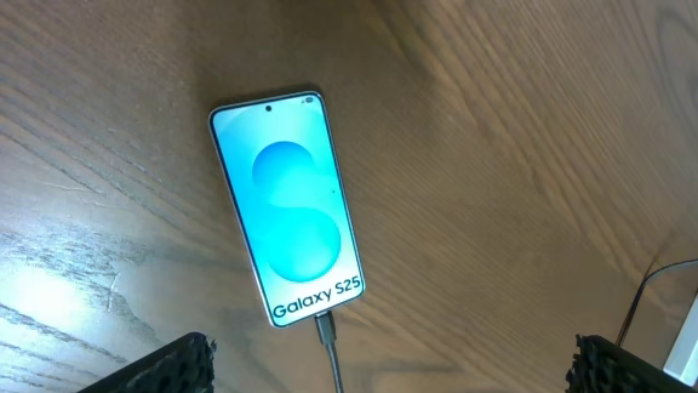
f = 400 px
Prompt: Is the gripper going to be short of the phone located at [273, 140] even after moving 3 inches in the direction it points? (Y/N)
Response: Y

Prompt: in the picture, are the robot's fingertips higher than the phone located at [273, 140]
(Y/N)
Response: N

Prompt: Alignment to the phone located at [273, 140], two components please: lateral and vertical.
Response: 2.8 inches to the left, 0.4 inches up

